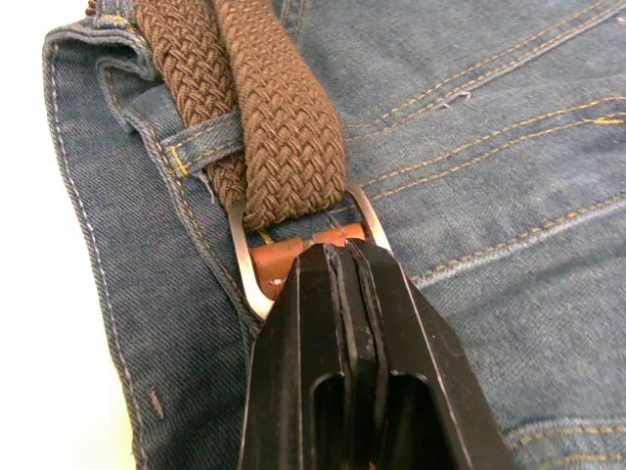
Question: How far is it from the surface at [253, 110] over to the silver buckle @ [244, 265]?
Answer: 4.1 cm

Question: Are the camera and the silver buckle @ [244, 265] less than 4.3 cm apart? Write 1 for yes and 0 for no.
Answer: 0

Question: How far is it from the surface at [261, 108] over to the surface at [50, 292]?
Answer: 8.3 cm

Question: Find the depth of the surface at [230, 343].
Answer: 9.8 cm

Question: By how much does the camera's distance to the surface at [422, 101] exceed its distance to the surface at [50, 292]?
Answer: 3.2 cm

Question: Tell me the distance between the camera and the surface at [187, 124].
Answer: 11.2 cm

